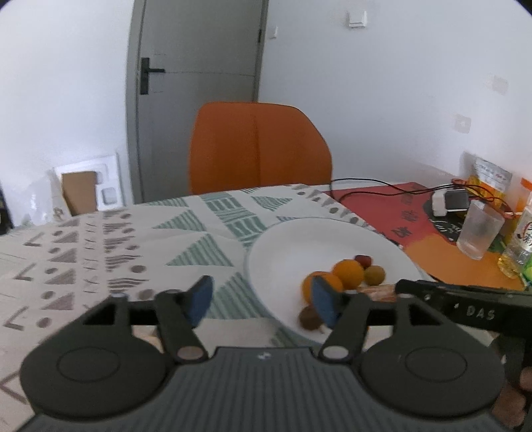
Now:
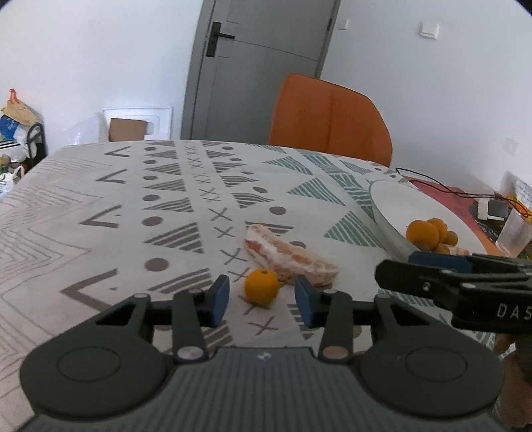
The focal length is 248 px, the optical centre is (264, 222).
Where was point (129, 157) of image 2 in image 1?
[40, 247]
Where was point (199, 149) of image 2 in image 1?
[99, 224]
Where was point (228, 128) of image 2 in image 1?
[175, 162]
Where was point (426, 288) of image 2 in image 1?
on the gripper
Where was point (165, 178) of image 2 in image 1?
[62, 269]
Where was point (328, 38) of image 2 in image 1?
[261, 50]
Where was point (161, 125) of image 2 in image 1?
[109, 172]
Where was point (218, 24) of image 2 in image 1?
[147, 59]
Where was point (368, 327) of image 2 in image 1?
hidden
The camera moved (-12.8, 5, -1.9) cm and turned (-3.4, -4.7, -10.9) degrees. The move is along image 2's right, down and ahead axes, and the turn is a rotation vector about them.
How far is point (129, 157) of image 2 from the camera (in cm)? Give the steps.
In image 1: (40, 247)
Lens distortion: too large to triangulate
Depth by eye ≈ 30.4 cm
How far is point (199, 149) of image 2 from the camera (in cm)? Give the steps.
In image 1: (99, 224)
Lens distortion: too large to triangulate
Depth by eye ≈ 36.9 cm
